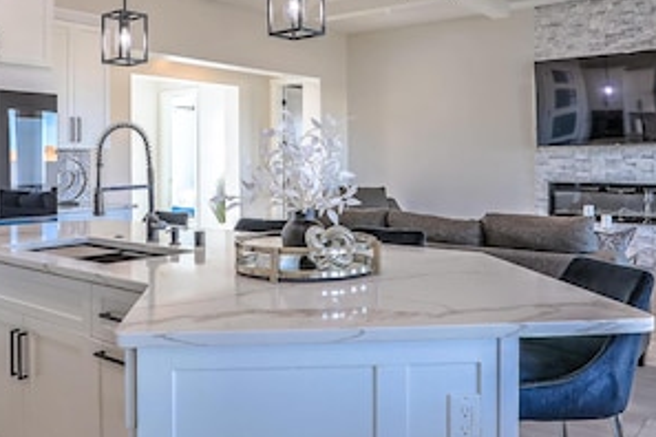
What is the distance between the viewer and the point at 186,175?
891cm

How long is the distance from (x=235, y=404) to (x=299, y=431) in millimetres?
150

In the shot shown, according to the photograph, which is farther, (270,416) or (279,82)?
(279,82)

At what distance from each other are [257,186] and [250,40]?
5.33m

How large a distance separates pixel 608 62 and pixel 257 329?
6471mm

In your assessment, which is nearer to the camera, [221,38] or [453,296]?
[453,296]

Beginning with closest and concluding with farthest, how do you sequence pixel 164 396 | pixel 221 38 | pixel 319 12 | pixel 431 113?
pixel 164 396 < pixel 319 12 < pixel 221 38 < pixel 431 113

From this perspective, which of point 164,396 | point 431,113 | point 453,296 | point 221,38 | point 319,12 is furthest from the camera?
point 431,113

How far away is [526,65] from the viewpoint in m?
7.34

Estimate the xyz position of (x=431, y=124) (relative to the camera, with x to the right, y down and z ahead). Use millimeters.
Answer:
(1283, -1206, 8085)

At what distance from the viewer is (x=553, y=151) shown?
23.6ft

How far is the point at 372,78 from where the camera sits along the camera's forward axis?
8.46 metres

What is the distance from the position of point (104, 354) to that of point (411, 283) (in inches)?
37.3

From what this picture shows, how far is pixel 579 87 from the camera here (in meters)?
6.92

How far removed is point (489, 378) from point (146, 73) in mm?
6660

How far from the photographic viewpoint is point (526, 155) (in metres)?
7.42

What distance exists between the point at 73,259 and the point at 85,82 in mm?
3104

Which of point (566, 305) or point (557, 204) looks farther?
point (557, 204)

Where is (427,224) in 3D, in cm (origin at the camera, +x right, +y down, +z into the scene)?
(60, 2, 400)

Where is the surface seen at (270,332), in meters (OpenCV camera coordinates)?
(-0.12, 0.23, 1.35)

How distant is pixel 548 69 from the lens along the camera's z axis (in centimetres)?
710

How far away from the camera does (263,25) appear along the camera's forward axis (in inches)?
272

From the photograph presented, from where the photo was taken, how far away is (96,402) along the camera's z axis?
2016 millimetres
